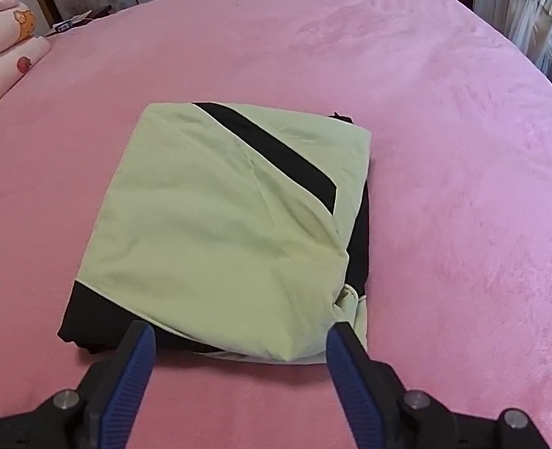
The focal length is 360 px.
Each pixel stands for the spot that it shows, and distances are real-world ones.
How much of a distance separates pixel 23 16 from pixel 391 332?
1654 millimetres

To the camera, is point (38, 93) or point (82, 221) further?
point (38, 93)

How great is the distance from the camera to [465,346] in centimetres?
25.1

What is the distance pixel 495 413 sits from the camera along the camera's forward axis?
210 mm

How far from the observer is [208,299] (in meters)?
0.286

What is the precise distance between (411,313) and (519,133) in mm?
307

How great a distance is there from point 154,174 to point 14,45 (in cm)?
132.1

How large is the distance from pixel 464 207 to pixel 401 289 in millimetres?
119

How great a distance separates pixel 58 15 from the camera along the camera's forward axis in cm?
191.5

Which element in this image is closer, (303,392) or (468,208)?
(303,392)

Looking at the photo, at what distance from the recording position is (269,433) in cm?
23.5

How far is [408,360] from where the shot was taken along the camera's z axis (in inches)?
10.03

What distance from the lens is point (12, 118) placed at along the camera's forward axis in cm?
77.3

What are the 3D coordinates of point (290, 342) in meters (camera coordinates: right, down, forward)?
(0.011, 0.085, 0.252)

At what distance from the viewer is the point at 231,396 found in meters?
0.258

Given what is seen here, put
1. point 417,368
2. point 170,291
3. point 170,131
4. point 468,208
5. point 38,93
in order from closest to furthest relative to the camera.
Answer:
point 417,368, point 170,291, point 468,208, point 170,131, point 38,93

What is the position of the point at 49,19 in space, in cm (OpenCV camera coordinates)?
(-155.2, -147.5, 186.8)

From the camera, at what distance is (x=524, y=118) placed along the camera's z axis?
40.4cm

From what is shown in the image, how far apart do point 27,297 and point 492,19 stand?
1937 mm

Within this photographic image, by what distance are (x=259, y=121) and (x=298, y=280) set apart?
8.15 inches

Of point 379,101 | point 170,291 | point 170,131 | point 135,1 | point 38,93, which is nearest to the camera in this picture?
point 170,291

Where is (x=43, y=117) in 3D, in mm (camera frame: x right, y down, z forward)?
(-544, -260, 699)

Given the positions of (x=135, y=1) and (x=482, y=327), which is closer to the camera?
(x=482, y=327)
